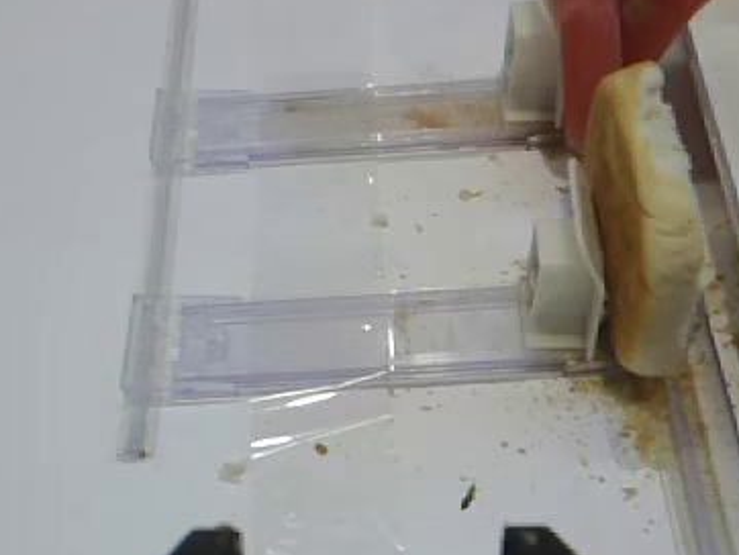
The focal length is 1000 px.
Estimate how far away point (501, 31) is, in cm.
41.2
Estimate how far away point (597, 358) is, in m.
0.317
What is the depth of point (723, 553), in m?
0.284
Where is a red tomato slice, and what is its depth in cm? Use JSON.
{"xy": [580, 37], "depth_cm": 31.8}
